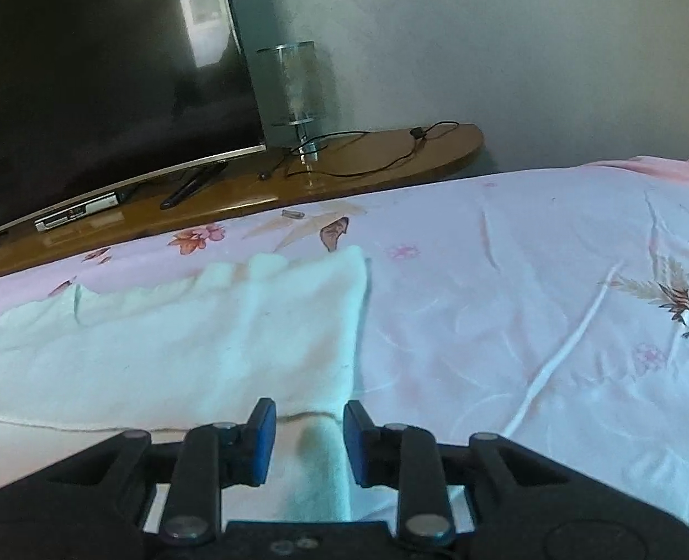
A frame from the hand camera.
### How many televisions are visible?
There is one television.

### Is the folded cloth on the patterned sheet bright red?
No, it's whitish.

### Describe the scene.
A black gripper reaches toward a pale folded cloth lying on a light sheet with floral patterns. Behind it, a television and a lamp stand on a wooden surface against a plain wall.

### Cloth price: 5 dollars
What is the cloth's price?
5 dollars

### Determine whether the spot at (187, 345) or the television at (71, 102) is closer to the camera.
the spot at (187, 345)

